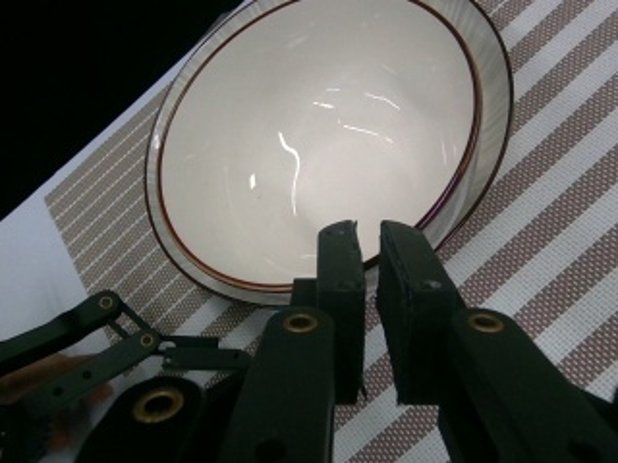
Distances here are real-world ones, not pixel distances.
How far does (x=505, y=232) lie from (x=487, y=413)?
0.131m

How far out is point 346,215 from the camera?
19.8cm

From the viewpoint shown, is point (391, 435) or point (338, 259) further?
point (391, 435)

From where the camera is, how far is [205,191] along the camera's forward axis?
21.5 centimetres

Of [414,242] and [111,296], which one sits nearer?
[414,242]

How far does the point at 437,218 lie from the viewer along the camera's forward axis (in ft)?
0.519

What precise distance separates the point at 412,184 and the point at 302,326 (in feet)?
0.429

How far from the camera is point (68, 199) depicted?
29.2 cm

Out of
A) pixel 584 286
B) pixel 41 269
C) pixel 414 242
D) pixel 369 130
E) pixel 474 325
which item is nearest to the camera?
pixel 474 325

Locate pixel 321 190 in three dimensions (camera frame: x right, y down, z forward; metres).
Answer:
(0.007, -0.021, 0.209)

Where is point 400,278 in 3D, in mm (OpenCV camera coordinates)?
(18, 9, 82)

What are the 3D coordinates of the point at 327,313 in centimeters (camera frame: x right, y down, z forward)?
(0.4, 1.5, 7.8)

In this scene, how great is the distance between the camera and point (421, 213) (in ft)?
0.587

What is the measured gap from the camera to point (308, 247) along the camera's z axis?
0.200 meters

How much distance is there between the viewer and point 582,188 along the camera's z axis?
16.5cm

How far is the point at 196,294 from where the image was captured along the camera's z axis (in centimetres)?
22.5

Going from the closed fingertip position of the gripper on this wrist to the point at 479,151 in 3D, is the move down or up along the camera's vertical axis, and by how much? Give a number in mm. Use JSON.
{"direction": "up", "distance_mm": 38}

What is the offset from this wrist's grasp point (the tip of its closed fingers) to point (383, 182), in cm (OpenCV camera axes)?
(2.0, -3.0, 8.4)

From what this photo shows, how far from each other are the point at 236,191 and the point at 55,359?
10.6 cm

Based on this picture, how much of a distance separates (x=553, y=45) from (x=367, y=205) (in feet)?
0.381

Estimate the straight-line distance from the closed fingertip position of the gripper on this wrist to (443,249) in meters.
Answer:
0.080

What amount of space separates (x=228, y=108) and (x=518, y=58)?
0.481 ft

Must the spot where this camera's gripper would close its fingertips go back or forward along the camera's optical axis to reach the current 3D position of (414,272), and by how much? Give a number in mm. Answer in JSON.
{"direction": "back", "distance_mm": 32}

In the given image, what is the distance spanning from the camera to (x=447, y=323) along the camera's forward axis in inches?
2.90

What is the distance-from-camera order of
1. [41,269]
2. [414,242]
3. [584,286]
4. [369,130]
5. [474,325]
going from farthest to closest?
[41,269] → [369,130] → [584,286] → [414,242] → [474,325]

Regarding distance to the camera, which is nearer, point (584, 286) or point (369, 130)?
point (584, 286)

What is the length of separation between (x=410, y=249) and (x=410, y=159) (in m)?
0.113
